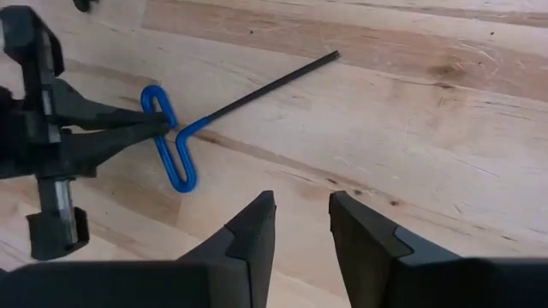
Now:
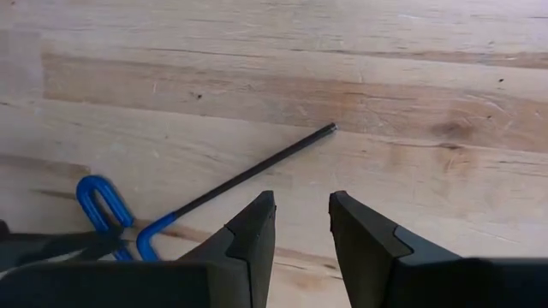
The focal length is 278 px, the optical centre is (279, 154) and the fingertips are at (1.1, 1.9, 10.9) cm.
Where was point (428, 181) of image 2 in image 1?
[422, 114]
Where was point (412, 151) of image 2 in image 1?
[411, 87]
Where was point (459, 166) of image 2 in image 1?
[450, 103]
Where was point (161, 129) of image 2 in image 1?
[219, 56]
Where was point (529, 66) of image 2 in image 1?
[518, 23]
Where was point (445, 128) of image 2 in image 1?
[441, 70]
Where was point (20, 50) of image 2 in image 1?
out of view
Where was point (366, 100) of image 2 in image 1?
[378, 43]
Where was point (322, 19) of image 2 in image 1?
out of view
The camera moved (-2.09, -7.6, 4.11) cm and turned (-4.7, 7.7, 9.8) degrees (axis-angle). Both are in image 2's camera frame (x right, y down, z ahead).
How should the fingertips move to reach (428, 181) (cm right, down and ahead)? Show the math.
Match in image 1: (422, 114)
Lens distortion: small
Without the rotation = (422, 114) rotated by (4.7, -7.7, -9.8) degrees = (370, 73)
Parallax in y = 73 - 181 = -108 px
Pixels from centre = 73 - 154 = -81 px
Depth = (focal length · move down - pixels from centre · move ahead) / parallax = (278 · (-7.6) - (-81) · 4.11) / (-108) = (-2112.8 - (-332.91)) / (-108) = -1779.89 / (-108) = 16.5 cm
Right of the camera = (x - centre x) · depth / focal length = (428 - 279) · 16.5 / 278 = 8.8 cm
Down from the camera = (y - centre y) · depth / focal length = (181 - 154) · 16.5 / 278 = 1.6 cm
From the fingertips = (right, down, depth) - fingertips = (8.8, 1.6, 16.5) - (1.1, 1.9, 10.9) = (7.7, -0.3, 5.6) cm
Would closing now pinch that exact spot? no
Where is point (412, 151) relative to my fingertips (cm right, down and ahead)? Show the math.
Match in image 1: (411, 87)
Lens distortion: small
Without the rotation = (411, 87) rotated by (4.7, -7.7, -9.8) degrees = (356, 48)
Parallax in y = 48 - 151 = -103 px
Pixels from centre = 48 - 154 = -106 px
Depth = (focal length · move down - pixels from centre · move ahead) / parallax = (278 · (-7.6) - (-106) · 4.11) / (-103) = (-2112.8 - (-435.66)) / (-103) = -1677.14 / (-103) = 16.3 cm
Right of the camera = (x - centre x) · depth / focal length = (412 - 279) · 16.3 / 278 = 7.8 cm
Down from the camera = (y - centre y) · depth / focal length = (151 - 154) · 16.3 / 278 = -0.2 cm
From the fingertips = (right, down, depth) - fingertips = (7.8, -0.2, 16.3) - (1.1, 1.9, 10.9) = (6.7, -2.1, 5.4) cm
Would closing now pinch that exact spot? no
